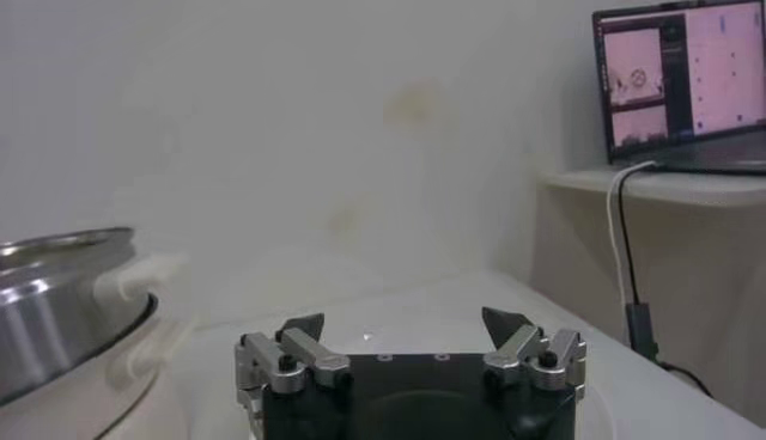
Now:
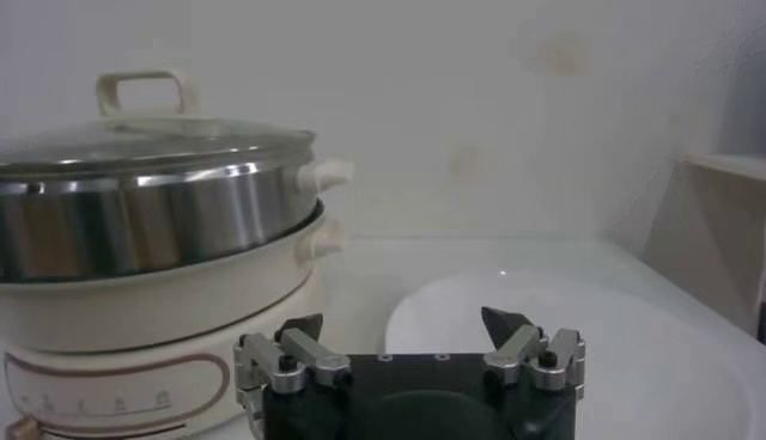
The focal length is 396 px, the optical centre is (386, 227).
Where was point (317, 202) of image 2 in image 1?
[150, 301]
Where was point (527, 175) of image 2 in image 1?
[407, 223]
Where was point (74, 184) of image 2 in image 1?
out of view
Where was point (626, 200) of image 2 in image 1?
[504, 229]
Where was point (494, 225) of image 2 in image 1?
[387, 278]
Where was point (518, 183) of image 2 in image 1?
[401, 232]
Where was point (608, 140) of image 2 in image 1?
[474, 177]
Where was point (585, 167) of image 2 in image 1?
[460, 206]
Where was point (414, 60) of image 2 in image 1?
[271, 130]
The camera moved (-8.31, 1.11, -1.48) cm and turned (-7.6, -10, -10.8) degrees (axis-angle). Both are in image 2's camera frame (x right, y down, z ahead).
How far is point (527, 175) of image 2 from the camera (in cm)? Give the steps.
Match in image 1: (407, 223)
Lens distortion: small
Corrected for the turn = (407, 223) rotated by (7.6, 10, 10.8) degrees = (483, 180)
Parallax in x = 483 - 527 = -44 px
Pixels from centre = 483 - 386 = 97 px
Depth = (focal length * move right - pixels from centre * move ahead) / parallax = (396 * (-8.31) - 97 * (-1.48)) / (-44) = (-3290.76 - (-143.56)) / (-44) = -3147.2 / (-44) = 71.5 cm
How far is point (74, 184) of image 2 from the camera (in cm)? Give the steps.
Match in image 1: out of view, so can't triangulate
Estimated depth: about 22.4 cm
